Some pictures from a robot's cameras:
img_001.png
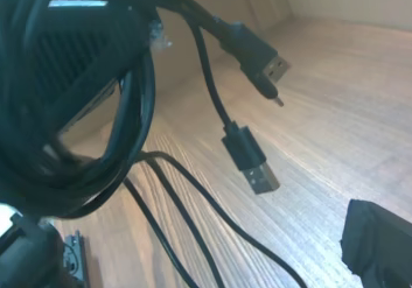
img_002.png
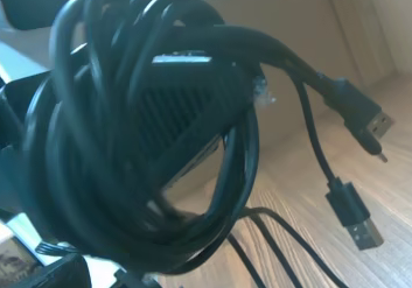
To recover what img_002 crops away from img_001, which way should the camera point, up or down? Down.
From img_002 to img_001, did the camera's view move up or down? Down.
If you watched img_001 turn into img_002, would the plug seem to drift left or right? Right.
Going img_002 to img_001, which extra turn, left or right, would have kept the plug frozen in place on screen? Left.
